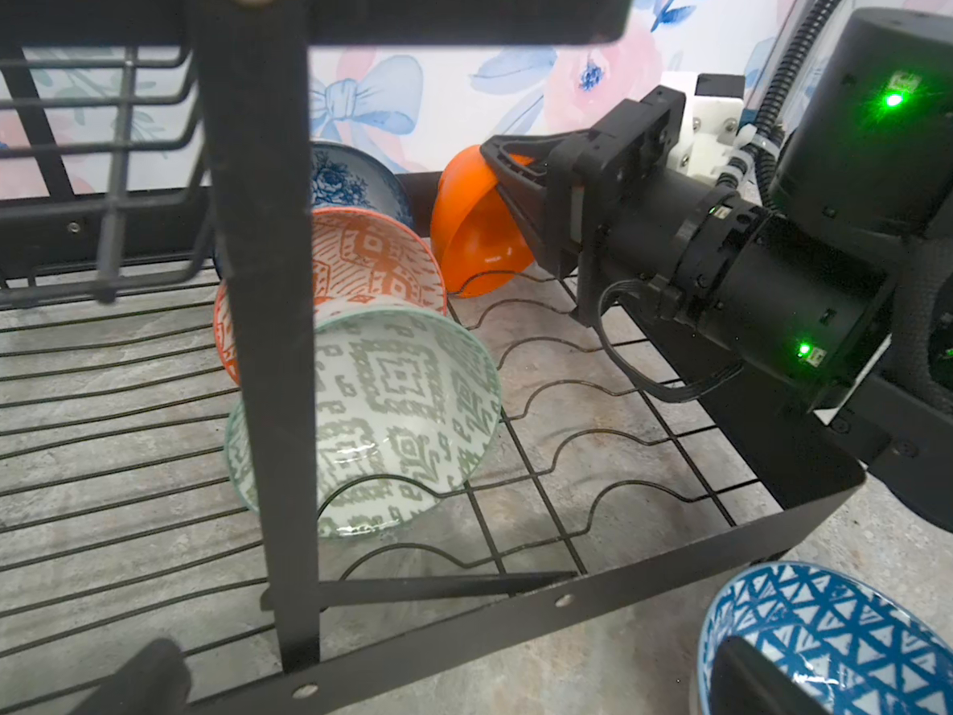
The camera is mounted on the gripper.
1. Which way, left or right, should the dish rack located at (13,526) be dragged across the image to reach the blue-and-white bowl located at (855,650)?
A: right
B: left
A
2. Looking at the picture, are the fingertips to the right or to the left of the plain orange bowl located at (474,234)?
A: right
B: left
B
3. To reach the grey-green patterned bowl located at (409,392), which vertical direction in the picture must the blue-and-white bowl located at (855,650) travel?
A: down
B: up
B
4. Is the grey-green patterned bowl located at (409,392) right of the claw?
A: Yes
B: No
B
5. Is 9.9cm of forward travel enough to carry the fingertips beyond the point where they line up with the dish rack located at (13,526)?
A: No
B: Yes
A
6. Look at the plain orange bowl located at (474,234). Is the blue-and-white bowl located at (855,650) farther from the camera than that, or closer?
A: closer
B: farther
A
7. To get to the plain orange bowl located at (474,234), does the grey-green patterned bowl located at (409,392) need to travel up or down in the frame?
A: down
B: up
B
